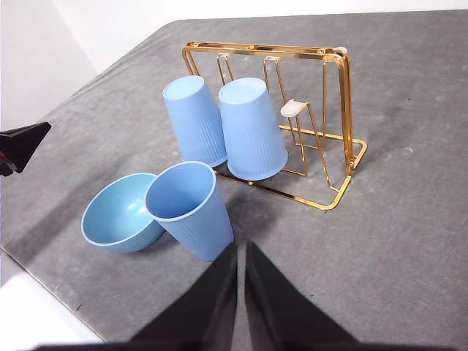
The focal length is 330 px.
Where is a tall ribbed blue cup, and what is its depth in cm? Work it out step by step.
Pixel: (257, 153)
Endpoints: (244, 78), (260, 178)
Apparent span = sqrt((260 - 244)^2 + (178 - 78)^2) = 101 px
Actual span ≈ 12.4 cm
Distance from the camera = focal length * actual span / apparent span = 330 * 12.4 / 101 = 40.5 cm
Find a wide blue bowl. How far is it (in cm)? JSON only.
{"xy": [118, 224], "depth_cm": 47.4}
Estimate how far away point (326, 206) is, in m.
0.411
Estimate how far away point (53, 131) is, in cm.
76.9
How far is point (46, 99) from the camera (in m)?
1.139
